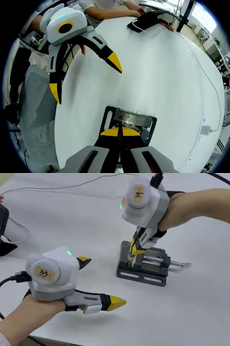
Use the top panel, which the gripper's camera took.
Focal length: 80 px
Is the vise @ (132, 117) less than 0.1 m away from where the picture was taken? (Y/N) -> N.
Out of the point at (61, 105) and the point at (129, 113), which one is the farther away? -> It would be the point at (61, 105).
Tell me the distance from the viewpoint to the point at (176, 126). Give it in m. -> It's roughly 0.166 m from the lens.
